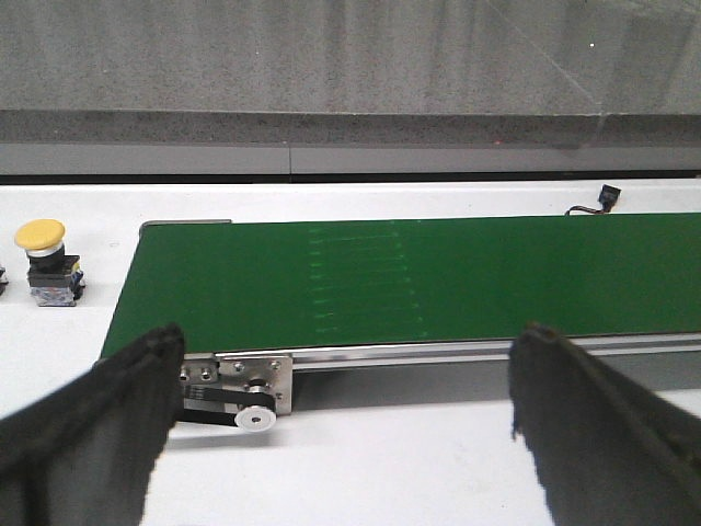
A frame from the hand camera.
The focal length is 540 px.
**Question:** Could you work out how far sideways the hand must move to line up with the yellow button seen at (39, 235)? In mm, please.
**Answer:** Left: 255mm.

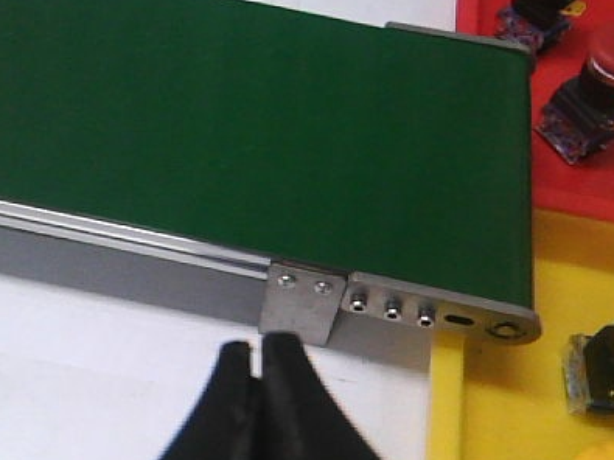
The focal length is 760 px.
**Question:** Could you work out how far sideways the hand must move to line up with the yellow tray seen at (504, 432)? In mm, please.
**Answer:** Right: 112mm.

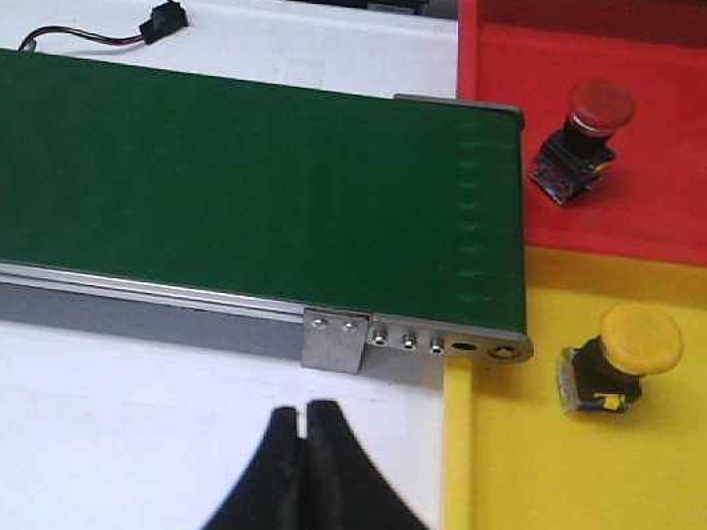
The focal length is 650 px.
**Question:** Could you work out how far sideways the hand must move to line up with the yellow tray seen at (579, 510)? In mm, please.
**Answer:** Right: 142mm.

